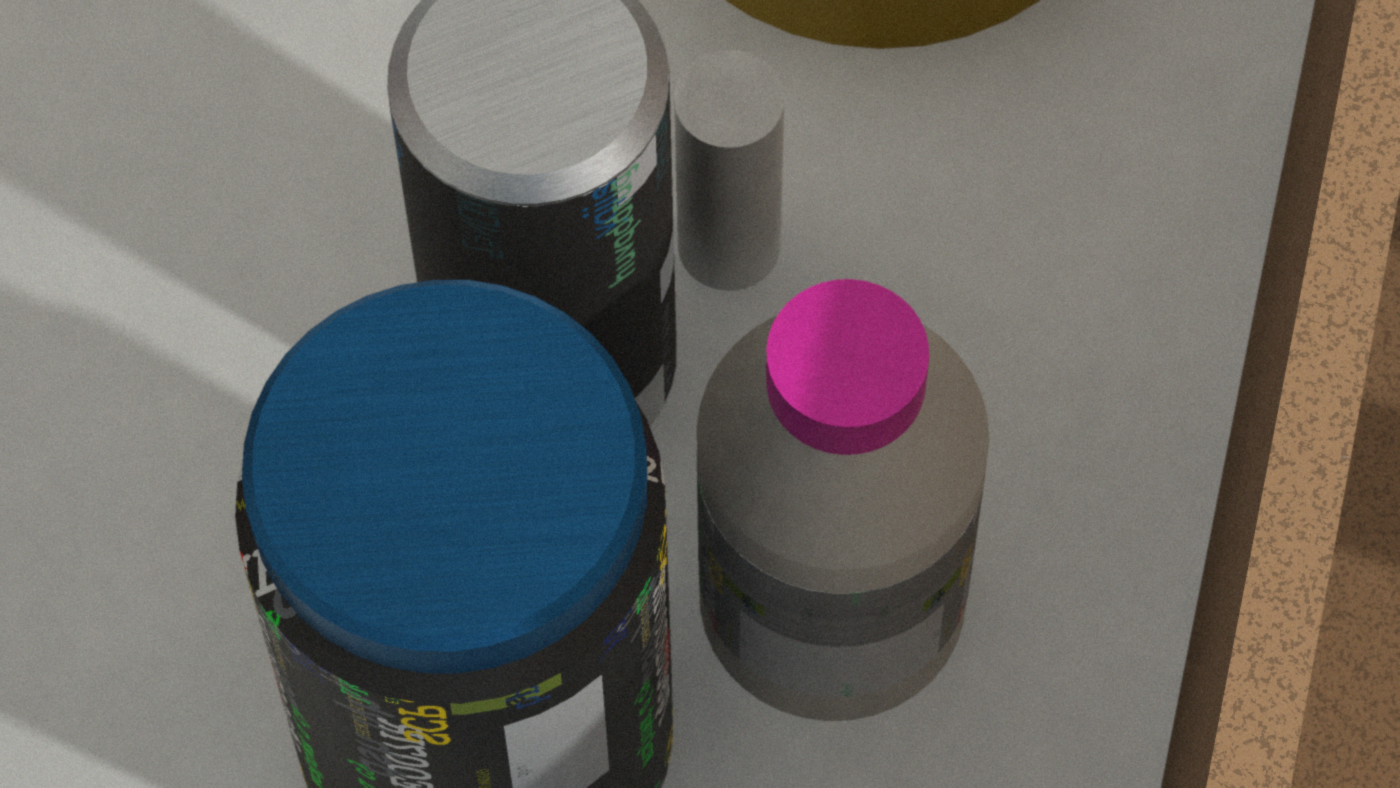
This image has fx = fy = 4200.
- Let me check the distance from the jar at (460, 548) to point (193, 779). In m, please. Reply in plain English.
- I'd say 0.161 m.
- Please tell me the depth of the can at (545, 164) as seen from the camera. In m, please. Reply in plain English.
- The can at (545, 164) sits about 0.776 m away.
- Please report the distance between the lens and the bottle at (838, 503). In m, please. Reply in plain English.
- The bottle at (838, 503) sits about 0.787 m away.
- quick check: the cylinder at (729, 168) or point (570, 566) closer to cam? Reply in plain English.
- The nearer one is point (570, 566).
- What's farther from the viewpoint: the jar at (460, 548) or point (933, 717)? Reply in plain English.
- Point (933, 717) is farther.
